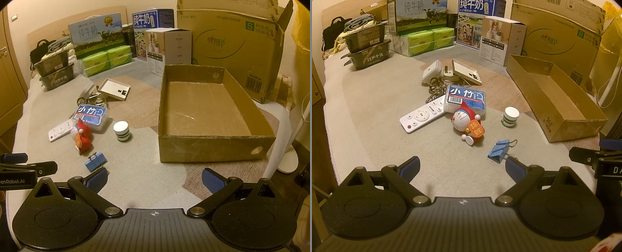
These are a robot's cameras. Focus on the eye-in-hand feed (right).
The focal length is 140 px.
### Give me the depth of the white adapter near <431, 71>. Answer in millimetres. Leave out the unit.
353

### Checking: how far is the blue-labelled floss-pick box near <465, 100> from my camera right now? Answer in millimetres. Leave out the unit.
283

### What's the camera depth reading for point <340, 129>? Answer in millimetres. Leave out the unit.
246

